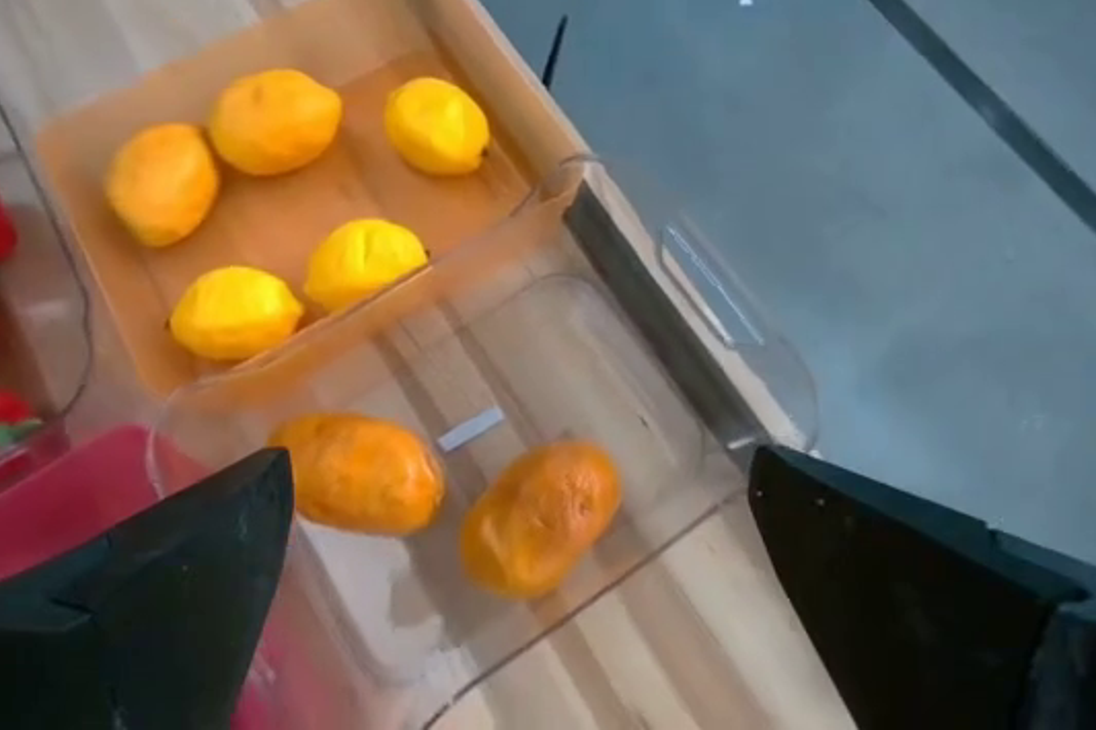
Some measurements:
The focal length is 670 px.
> Say someone nudges the bumpy yellow lemon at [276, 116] straight toward the middle of the picture. Would it slide left or right?
Right
> Panning which way, left or right, would be sensible if you want the bumpy yellow lemon centred in the shot?
Left
